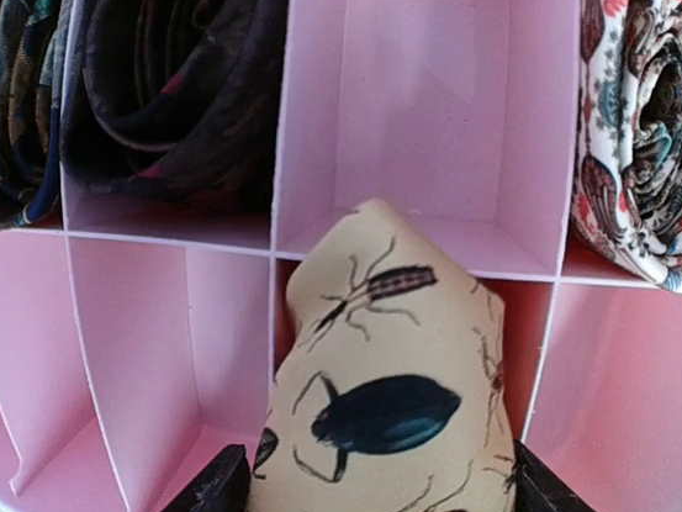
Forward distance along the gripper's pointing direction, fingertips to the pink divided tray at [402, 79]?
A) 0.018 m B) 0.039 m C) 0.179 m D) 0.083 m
D)
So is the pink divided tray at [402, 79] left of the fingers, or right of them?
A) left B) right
B)
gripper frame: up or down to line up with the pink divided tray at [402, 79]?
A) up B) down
A)
